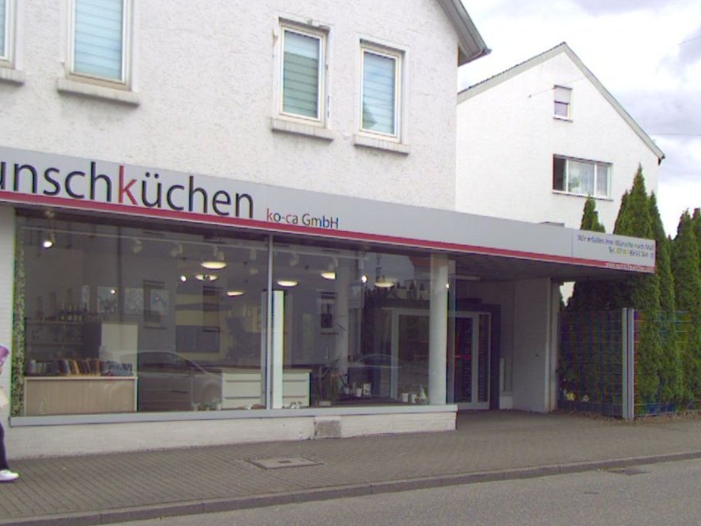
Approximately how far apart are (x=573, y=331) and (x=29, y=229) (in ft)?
36.5

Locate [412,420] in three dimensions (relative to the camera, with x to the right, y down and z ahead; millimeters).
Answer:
(992, 2449, 12973)

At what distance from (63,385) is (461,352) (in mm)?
11319

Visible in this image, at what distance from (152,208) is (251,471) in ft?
11.5

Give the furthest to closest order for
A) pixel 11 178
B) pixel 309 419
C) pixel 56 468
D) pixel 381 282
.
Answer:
pixel 381 282 > pixel 309 419 > pixel 11 178 > pixel 56 468

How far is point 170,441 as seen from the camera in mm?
10555

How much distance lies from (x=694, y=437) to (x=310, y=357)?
714 centimetres

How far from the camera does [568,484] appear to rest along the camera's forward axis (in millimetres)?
9046

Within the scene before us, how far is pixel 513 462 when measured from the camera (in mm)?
10112

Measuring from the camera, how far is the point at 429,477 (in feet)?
30.6

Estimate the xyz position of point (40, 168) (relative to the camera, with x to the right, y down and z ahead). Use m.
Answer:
(-3.68, -1.07, 9.63)

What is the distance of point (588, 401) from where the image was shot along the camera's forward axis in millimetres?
16726

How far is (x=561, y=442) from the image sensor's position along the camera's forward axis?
1182cm

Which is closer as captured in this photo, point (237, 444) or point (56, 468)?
point (56, 468)

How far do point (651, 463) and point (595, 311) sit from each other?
21.6ft

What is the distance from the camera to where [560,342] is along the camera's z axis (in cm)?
1781

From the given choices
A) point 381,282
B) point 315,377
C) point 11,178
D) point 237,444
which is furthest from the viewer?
point 381,282

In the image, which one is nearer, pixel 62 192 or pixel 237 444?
pixel 62 192

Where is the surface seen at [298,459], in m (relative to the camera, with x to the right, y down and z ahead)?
(-0.65, 2.33, 9.81)

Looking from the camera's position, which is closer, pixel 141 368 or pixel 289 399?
pixel 289 399

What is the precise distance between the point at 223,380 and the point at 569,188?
23.4m

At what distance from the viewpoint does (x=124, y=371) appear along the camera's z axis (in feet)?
42.7

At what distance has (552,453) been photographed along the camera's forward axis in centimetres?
1089
